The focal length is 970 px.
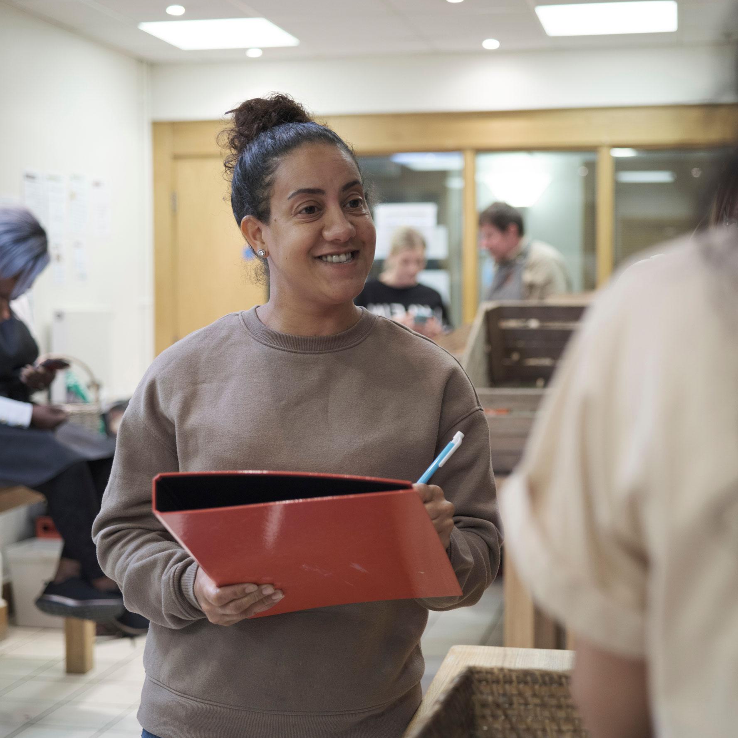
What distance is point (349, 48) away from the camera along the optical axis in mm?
6100

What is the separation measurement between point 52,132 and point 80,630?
9.78 ft

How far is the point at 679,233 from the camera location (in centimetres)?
54

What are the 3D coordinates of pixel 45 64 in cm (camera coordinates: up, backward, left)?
(171, -545, 181)

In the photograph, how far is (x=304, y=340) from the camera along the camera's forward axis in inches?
54.8

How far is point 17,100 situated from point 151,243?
170cm

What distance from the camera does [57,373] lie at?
16.4 ft

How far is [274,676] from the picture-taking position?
4.21 feet

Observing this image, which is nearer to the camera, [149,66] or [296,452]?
[296,452]

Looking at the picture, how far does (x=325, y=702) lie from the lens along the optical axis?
1.28 metres

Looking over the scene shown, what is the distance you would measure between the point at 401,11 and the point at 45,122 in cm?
207

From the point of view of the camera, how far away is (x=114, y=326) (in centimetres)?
616

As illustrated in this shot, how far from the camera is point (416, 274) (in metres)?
5.41

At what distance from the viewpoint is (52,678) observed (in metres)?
3.78

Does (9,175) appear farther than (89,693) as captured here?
Yes

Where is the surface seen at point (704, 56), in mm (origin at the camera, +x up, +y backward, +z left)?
(189, -584, -203)

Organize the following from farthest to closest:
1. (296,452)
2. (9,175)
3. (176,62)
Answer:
(176,62)
(9,175)
(296,452)

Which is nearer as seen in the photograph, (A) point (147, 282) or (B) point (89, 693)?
(B) point (89, 693)

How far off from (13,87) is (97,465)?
2.39 metres

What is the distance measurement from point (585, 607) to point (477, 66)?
6171mm

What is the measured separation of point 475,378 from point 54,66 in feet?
11.8

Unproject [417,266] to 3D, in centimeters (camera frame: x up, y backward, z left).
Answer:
(55, -522, -26)

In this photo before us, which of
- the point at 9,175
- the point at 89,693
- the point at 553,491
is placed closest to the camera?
the point at 553,491
